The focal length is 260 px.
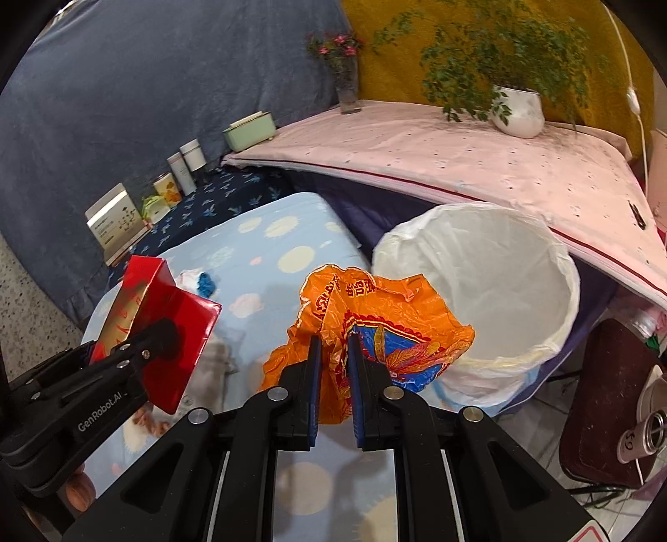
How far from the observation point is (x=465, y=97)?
1.554 ft

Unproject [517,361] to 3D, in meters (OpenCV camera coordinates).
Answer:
(0.155, 0.068, 0.171)

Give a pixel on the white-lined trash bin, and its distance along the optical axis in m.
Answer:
(492, 292), 0.388 m

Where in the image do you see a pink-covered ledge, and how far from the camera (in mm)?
(458,158), 420 mm

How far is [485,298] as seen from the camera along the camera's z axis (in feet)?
1.330

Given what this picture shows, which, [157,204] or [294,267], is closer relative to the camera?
[294,267]

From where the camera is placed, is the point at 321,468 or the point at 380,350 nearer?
the point at 380,350

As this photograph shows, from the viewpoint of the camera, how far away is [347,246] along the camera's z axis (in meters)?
0.368

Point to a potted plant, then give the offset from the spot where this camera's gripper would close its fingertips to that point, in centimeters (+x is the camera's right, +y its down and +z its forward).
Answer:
[517,109], offset (45.4, -46.4, 28.5)

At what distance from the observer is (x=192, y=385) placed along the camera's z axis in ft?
0.756

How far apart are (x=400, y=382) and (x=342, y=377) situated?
3.6 centimetres

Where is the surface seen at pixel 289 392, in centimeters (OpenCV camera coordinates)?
(-1.4, 3.5, 7.5)

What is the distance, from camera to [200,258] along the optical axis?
17.44 inches

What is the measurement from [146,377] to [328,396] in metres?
0.112

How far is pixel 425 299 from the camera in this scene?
0.503ft

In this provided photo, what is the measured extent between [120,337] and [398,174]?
1.460ft

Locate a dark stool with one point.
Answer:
[613,400]

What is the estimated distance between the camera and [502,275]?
0.356 metres

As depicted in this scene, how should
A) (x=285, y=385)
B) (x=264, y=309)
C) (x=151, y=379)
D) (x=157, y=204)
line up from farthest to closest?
1. (x=157, y=204)
2. (x=264, y=309)
3. (x=151, y=379)
4. (x=285, y=385)

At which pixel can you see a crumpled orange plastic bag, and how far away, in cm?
[387, 316], 13.6 cm

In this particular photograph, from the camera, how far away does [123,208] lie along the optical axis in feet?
2.426

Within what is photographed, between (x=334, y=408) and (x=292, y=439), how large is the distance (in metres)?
0.064
